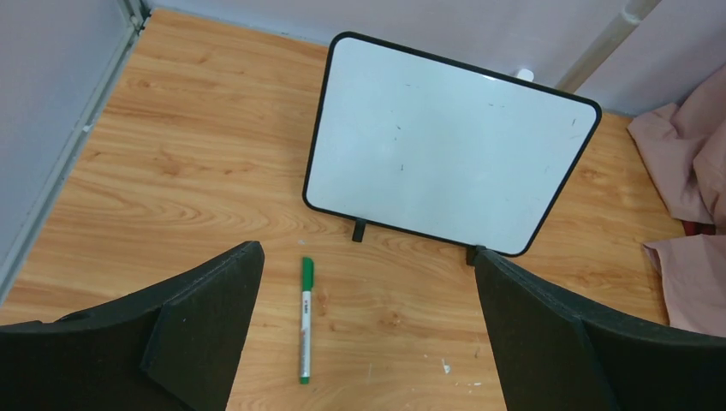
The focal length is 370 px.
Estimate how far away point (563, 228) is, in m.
0.561
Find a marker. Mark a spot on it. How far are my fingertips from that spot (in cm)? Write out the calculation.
Where the fingertips would meet: pixel (367, 255), depth ≈ 14.9 cm
Marker: pixel (306, 307), depth ≈ 42.6 cm
Forward = object depth - fingertip depth = 42.6 - 14.9 = 27.7 cm
Right of the fingertips ≈ -7.2 cm
Down from the fingertips ≈ 9.5 cm
Total distance = √(forward² + right² + down²) = √(27.7² + (-7.2)² + 9.5²) = 30.2 cm
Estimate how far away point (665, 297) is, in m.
0.538
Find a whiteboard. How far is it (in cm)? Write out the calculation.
Location: (449, 141)
Opposite edges: (318, 116), (563, 184)
Apparent span = √((563 - 318)² + (184 - 116)²) = 254 px
Physical span ≈ 29.4 cm
Depth = focal length · physical span / apparent span = 370 · 29.4 / 254 = 42.8 cm
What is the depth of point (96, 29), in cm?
51.4
